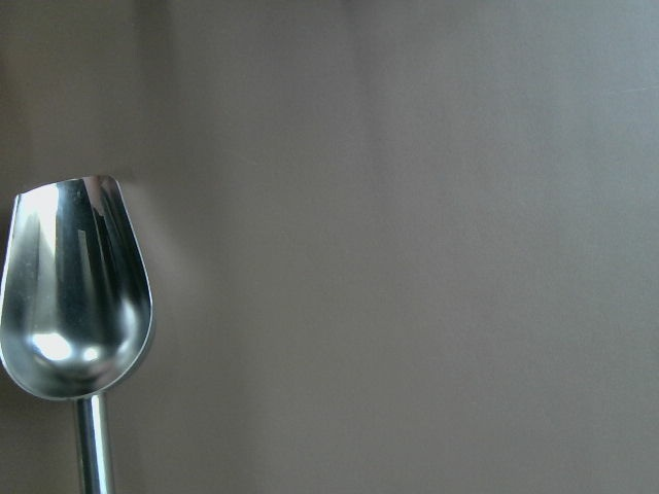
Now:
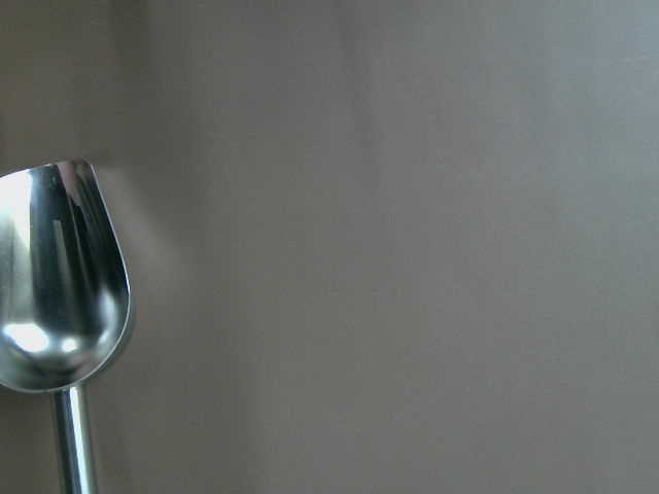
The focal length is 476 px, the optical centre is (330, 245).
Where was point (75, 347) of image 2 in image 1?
[96, 356]
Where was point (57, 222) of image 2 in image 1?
[81, 233]
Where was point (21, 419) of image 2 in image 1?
[39, 425]
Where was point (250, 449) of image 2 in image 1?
[262, 458]
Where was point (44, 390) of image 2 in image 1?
[67, 398]
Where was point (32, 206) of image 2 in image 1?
[58, 218]
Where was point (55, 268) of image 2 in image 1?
[78, 278]
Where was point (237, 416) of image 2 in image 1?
[250, 426]
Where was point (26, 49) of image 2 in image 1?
[55, 68]
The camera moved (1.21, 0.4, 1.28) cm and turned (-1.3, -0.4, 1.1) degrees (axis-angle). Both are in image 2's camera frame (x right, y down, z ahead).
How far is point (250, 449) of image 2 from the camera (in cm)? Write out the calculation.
In image 1: (262, 458)
Lens distortion: small
Without the rotation = (262, 458) rotated by (1.3, 0.4, -1.1) degrees = (270, 446)
Shift in x = 270 − 250 = 20 px
Pixels from centre = 270 − 330 = -60 px
Depth = (focal length × move right − pixels from centre × move ahead) / shift = (476 × 1.21 − (-60) × 1.28) / 20 = (575.96 − (-76.8)) / 20 = 652.76 / 20 = 32.6 cm
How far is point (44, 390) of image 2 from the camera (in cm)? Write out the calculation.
In image 1: (67, 398)
Lens distortion: small
Without the rotation = (67, 398) rotated by (1.3, 0.4, -1.1) degrees = (76, 391)
Shift in x = 76 − 44 = 32 px
Pixels from centre = 76 − 330 = -254 px
Depth = (focal length × move right − pixels from centre × move ahead) / shift = (476 × 1.21 − (-254) × 1.28) / 32 = (575.96 − (-325.12)) / 32 = 901.08 / 32 = 28.2 cm
